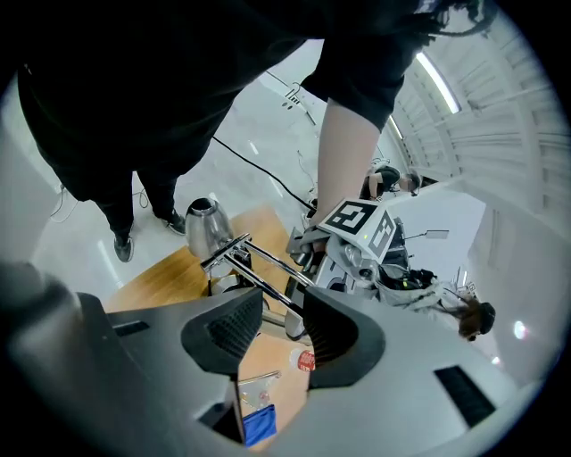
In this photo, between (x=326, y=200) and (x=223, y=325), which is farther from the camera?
(x=326, y=200)

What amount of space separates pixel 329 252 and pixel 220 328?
0.423 ft

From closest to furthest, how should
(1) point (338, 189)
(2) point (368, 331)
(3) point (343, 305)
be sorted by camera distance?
(2) point (368, 331), (3) point (343, 305), (1) point (338, 189)

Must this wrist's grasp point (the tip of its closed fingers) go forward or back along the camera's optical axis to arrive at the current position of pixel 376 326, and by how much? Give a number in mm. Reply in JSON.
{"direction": "back", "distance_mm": 62}

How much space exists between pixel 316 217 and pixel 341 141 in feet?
0.447

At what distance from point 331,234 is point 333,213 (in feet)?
0.130

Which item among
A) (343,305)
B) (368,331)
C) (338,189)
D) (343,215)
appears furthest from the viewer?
(338,189)

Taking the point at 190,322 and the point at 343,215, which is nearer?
the point at 190,322

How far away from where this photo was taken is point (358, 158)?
0.649ft

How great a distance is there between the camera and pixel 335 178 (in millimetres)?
217

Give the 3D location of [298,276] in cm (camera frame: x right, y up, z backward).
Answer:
(1.5, -5.5, -13.9)

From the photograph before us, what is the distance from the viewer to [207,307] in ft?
0.210

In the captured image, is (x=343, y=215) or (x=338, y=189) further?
(x=338, y=189)

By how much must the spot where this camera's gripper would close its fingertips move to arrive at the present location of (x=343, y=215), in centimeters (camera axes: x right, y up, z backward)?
(8.5, 6.6, -6.5)

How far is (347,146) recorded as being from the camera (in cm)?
19.2

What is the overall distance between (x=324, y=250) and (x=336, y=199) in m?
0.101

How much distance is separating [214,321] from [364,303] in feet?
0.265

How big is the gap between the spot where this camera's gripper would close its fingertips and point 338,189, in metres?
0.189

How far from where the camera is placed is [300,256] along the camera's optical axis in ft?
0.672

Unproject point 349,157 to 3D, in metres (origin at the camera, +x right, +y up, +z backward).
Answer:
(0.108, 0.112, -0.198)

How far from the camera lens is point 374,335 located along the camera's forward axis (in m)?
0.040

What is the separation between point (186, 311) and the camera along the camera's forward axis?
56 mm

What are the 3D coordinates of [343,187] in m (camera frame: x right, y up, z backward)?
(0.100, 0.064, -0.217)

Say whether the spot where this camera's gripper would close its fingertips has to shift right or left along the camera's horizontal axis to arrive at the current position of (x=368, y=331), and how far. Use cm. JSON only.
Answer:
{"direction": "right", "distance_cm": 4.2}

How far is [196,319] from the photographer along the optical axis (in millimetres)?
51

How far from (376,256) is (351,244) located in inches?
1.67

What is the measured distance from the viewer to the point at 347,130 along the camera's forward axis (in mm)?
183
